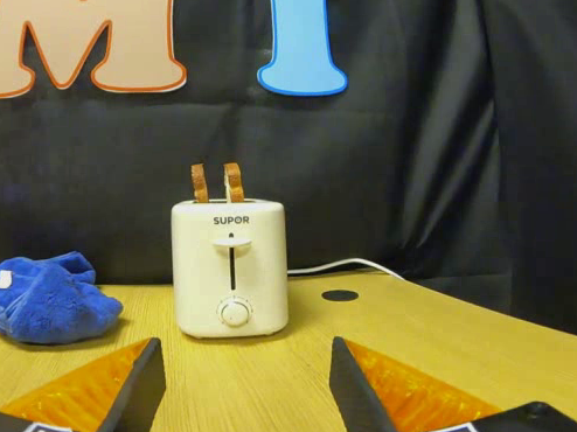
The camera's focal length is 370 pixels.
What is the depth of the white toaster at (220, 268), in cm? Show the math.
True size ≈ 12.5 cm
Edge pixels: (173, 270), (286, 266)
Size in pixels = √((286 − 173)² + (270 − 266)²) = 113 px
Depth = focal length × true size / size in pixels = 370 × 12.5 / 113 = 40.9 cm
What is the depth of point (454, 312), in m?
0.42
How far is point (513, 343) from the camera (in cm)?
29.3
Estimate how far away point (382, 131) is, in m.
0.66
